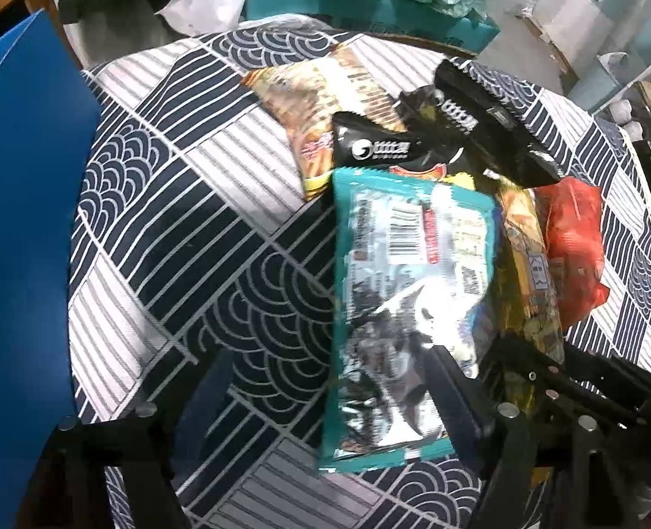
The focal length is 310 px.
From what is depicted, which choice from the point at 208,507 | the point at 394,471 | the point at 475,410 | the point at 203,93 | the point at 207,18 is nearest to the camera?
the point at 475,410

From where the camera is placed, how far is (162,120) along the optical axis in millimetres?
154

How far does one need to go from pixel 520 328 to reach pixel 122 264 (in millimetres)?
229

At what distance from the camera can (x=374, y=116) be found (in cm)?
14.3

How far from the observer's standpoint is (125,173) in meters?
0.148

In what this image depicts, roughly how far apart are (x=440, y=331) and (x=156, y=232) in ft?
0.488

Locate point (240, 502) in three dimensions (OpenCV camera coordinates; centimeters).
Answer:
(-4.5, 12.5, 11.9)

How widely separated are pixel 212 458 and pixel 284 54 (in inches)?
10.02

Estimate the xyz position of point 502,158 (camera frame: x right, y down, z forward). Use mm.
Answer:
(91, -55, 131)

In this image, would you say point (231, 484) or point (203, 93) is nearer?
point (231, 484)

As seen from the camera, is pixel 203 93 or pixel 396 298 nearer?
pixel 396 298

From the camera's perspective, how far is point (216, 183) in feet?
0.506

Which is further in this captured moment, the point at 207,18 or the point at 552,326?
the point at 207,18

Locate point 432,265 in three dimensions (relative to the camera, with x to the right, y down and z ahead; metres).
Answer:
(0.049, 0.000, 0.133)

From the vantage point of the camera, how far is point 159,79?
162 mm

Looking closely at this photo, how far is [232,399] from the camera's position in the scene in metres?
0.134

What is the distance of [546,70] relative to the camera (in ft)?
2.841

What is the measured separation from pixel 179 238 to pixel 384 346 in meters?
0.114

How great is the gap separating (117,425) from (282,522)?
0.389 ft

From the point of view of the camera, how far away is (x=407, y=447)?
13.6 centimetres

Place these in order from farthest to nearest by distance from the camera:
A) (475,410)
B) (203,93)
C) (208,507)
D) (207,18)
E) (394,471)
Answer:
1. (207,18)
2. (203,93)
3. (394,471)
4. (208,507)
5. (475,410)

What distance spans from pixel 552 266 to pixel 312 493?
0.712 feet

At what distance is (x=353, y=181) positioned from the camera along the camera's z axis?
0.447 ft
